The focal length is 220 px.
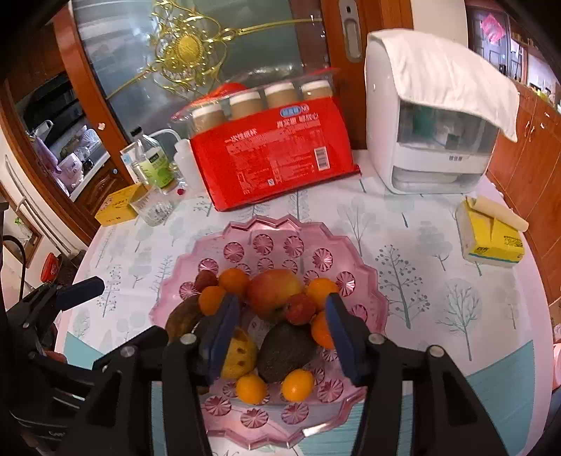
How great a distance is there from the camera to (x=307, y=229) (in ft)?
0.881

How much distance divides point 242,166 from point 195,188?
18.4 cm

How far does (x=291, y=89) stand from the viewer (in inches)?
12.02

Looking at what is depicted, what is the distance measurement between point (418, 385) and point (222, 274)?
0.798 feet

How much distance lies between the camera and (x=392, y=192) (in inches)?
14.29

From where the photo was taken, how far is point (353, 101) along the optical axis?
14.65 inches

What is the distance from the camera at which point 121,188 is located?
1256 mm

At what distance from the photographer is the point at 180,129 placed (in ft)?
1.451

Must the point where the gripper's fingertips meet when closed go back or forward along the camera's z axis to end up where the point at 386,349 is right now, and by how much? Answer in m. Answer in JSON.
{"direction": "back", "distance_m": 0.060}

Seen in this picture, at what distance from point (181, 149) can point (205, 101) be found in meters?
0.134

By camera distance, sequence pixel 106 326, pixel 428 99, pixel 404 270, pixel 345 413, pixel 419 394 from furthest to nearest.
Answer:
pixel 106 326
pixel 404 270
pixel 428 99
pixel 345 413
pixel 419 394

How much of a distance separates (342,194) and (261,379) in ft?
1.085

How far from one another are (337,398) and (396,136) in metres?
0.341

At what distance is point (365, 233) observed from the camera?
1.060 ft

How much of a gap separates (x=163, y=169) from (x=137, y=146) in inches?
3.79

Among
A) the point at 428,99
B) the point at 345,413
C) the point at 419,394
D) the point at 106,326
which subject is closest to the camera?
the point at 419,394

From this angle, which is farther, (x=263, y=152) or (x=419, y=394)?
(x=263, y=152)

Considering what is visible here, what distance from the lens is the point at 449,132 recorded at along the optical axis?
0.233m

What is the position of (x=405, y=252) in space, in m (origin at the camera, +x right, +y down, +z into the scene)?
(0.190, 0.017, 0.288)

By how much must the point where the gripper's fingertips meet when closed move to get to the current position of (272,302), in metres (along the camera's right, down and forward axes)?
(-0.011, 0.030, 0.100)

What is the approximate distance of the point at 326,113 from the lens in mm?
317

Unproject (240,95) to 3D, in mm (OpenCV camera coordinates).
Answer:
(-70, -248, 298)

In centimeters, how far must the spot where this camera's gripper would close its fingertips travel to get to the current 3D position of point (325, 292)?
10.1

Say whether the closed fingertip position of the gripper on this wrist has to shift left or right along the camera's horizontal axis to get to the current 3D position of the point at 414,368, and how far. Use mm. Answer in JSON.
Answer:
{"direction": "right", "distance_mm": 52}

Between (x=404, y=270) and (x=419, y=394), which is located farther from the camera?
(x=404, y=270)

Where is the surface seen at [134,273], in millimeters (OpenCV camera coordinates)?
(-304, 67, 363)
